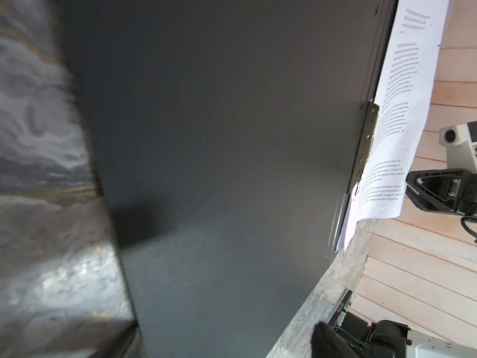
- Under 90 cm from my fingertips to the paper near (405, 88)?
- Yes.
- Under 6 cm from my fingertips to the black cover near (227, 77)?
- No.
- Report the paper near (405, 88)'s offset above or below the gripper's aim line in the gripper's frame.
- 6.4 cm up.
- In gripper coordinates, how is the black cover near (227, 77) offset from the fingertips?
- 0.1 cm right / 8.4 cm up / 3.0 cm forward.
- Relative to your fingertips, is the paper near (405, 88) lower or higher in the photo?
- Higher.
